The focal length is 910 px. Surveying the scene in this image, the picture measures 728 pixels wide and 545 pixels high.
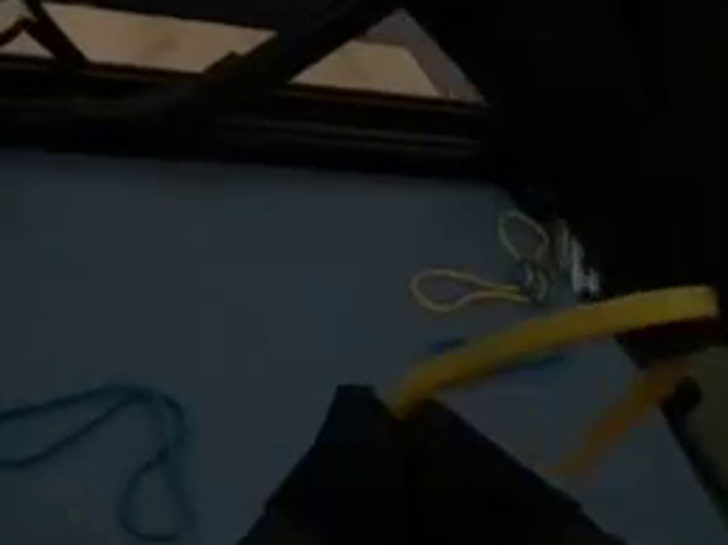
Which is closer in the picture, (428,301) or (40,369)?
(40,369)

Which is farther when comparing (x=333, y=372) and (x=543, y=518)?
(x=333, y=372)

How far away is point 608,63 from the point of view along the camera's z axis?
0.088 m

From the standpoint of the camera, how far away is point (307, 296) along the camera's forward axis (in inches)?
18.55

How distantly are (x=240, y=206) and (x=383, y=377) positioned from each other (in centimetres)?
14.0

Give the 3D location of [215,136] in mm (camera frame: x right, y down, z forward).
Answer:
(-90, -82, 543)

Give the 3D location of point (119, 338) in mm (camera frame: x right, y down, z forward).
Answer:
(-112, 30, 409)

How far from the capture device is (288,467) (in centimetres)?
38.2

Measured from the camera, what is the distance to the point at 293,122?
0.578 m

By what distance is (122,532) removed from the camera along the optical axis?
335 millimetres

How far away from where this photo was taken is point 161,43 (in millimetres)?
622

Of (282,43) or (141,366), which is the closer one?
(141,366)

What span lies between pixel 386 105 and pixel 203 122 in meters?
0.140

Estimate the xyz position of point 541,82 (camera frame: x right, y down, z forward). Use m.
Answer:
(0.017, -0.018, 0.089)

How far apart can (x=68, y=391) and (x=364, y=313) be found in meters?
0.160

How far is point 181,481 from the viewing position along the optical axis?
360mm

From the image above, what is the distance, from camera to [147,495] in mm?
350

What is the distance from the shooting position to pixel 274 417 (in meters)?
0.400

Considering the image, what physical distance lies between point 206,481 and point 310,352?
3.81 inches

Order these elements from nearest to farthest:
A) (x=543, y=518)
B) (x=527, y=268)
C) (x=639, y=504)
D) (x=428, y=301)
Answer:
1. (x=543, y=518)
2. (x=639, y=504)
3. (x=428, y=301)
4. (x=527, y=268)

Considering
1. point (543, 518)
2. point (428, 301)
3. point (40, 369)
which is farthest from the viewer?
point (428, 301)

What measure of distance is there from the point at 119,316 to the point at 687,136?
366 millimetres

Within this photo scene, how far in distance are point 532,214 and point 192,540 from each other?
0.339 m
